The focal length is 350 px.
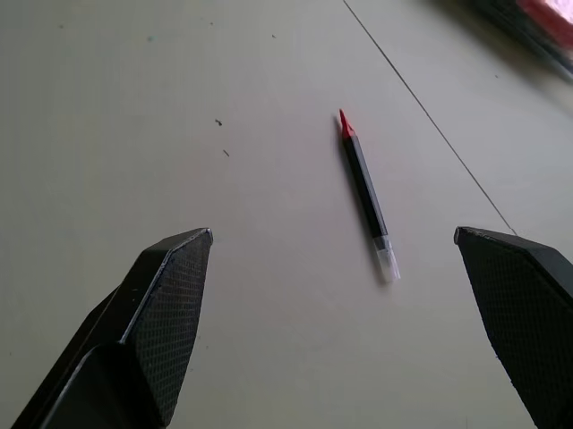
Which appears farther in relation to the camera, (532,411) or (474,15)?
(474,15)

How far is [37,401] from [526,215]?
388 mm

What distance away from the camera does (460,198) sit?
1.013 ft

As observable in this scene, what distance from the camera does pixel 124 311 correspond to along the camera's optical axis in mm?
61

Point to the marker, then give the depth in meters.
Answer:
(365, 192), 0.248 meters

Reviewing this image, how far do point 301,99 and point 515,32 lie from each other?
0.287 metres

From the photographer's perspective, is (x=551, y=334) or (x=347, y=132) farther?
(x=347, y=132)

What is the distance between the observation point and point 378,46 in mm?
343

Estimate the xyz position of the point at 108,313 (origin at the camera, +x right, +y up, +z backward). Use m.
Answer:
(-0.030, -0.017, -0.061)

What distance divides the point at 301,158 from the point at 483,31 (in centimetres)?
31.9

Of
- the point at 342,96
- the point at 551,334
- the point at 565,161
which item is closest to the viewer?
the point at 551,334

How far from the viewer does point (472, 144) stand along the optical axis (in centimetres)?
33.9

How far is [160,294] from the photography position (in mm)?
68

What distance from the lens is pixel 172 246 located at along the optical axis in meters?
0.079

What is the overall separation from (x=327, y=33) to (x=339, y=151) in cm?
12.7

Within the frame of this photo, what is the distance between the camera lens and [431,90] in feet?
1.139

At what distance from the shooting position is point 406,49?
1.167ft

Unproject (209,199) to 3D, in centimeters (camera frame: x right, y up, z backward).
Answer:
(-4.6, 0.9, -22.4)
